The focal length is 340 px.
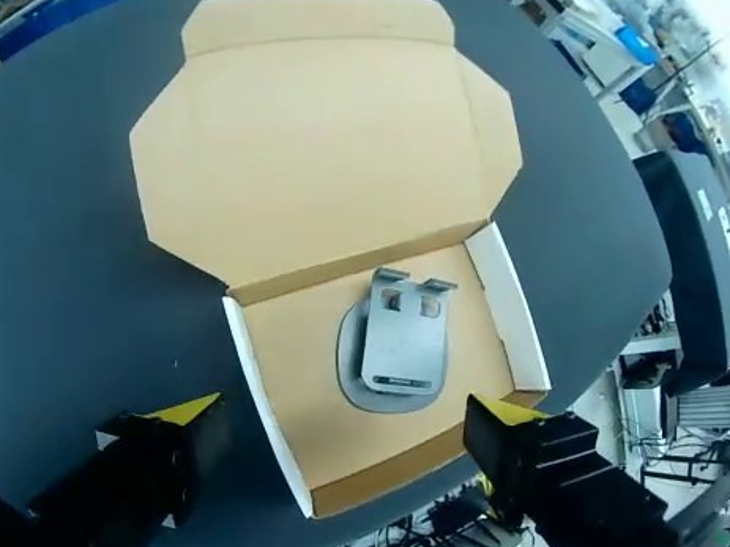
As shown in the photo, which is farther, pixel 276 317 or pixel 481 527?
pixel 481 527

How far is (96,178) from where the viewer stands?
20.2 cm

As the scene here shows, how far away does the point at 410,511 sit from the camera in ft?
0.678

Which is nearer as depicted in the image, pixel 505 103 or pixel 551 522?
pixel 551 522

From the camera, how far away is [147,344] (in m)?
0.188

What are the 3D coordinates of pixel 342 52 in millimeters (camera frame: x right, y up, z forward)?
(-12, 142, 179)

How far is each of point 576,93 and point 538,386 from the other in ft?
1.755

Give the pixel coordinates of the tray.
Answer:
(253, 355)

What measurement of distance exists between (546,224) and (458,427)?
22.9 centimetres

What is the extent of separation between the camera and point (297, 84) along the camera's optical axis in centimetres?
17.2

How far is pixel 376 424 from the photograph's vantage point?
0.218 meters

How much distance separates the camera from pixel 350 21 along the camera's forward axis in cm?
17.5

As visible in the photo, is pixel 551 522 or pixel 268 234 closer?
pixel 551 522

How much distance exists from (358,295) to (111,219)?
204 mm

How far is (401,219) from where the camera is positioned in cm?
21.6

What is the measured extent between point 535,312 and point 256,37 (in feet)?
1.032

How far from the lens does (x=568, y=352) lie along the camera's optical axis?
0.286m

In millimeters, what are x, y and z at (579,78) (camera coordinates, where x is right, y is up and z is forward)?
(444, 403, 486)
